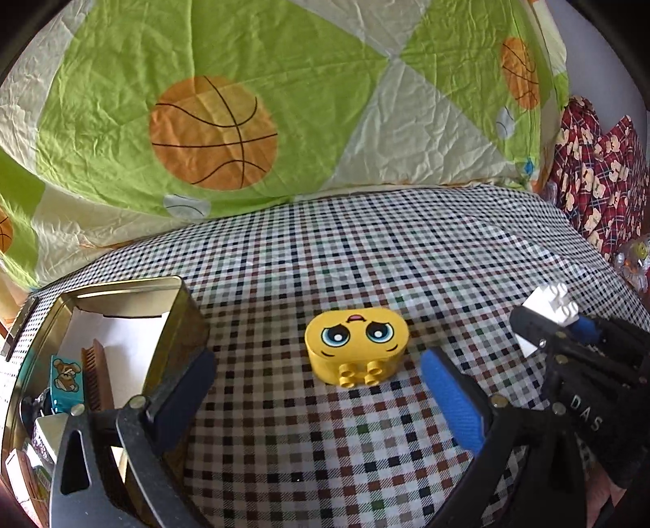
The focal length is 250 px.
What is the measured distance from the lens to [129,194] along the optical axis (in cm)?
25.8

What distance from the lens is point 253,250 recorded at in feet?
0.894

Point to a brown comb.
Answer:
[95, 377]

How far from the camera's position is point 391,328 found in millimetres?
144

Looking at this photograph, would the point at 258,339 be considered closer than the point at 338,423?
No

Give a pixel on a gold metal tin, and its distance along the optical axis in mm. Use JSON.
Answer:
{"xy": [178, 308], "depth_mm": 148}

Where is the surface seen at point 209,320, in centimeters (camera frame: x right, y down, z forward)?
(-9.5, 3.8, 20.0)

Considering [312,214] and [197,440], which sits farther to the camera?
[312,214]

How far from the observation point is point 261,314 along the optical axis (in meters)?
0.201

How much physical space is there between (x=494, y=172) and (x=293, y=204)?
38.1 centimetres

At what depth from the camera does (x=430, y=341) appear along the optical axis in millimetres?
166

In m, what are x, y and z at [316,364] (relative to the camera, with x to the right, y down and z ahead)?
(-0.001, 0.052, 0.142)

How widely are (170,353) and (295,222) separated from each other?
226mm

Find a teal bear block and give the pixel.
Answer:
(65, 375)

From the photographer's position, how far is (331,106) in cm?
25.2

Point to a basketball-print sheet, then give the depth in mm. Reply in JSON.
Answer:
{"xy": [243, 121], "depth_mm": 240}

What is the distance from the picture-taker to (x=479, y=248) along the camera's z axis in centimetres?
24.5

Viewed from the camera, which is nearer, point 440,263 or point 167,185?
point 440,263

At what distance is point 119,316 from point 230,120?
251 millimetres

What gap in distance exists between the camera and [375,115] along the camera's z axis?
26.9 cm

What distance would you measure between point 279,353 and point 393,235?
18.3 cm
